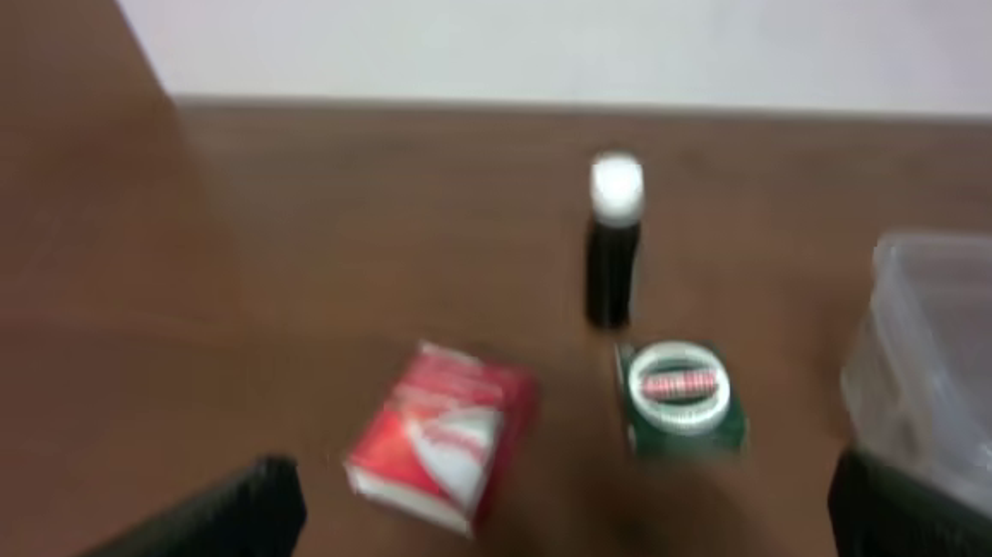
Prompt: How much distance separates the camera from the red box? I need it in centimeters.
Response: about 28.3 cm

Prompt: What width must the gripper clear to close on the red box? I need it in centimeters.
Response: about 7.3 cm

